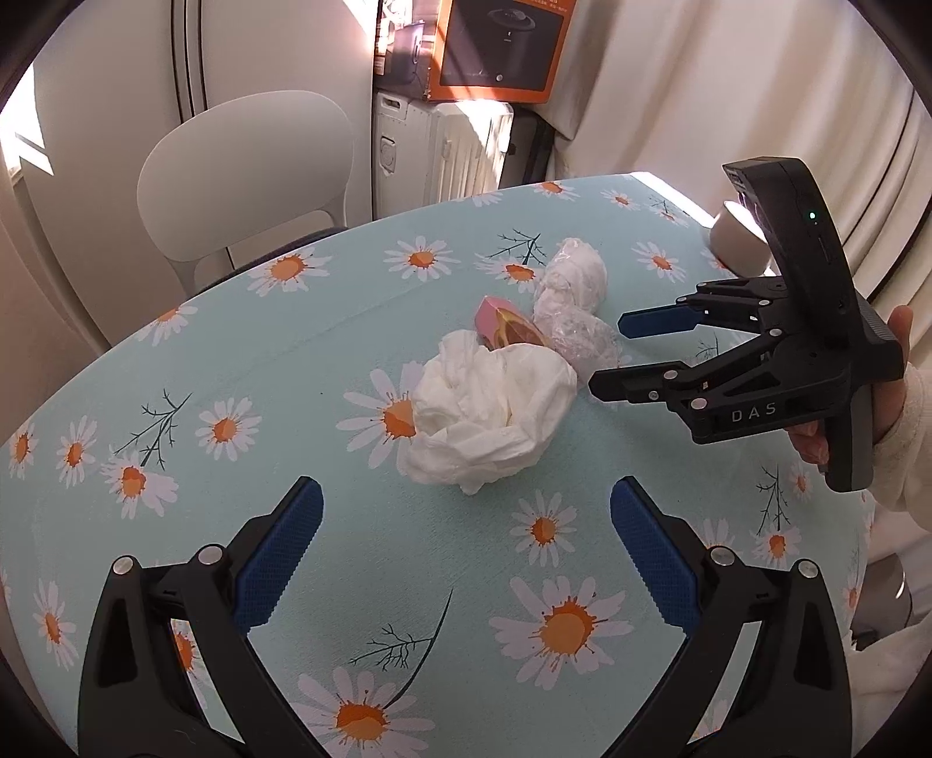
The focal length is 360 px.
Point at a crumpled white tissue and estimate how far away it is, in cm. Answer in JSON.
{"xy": [490, 414], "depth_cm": 12.8}
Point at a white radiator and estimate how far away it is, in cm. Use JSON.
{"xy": [448, 144], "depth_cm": 75.2}
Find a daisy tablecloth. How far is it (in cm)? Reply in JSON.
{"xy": [349, 513], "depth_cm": 15.4}
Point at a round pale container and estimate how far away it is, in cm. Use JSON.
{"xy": [737, 239], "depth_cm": 31.2}
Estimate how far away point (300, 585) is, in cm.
13.1
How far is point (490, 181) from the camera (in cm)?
93.2
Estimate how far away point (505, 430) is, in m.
0.12
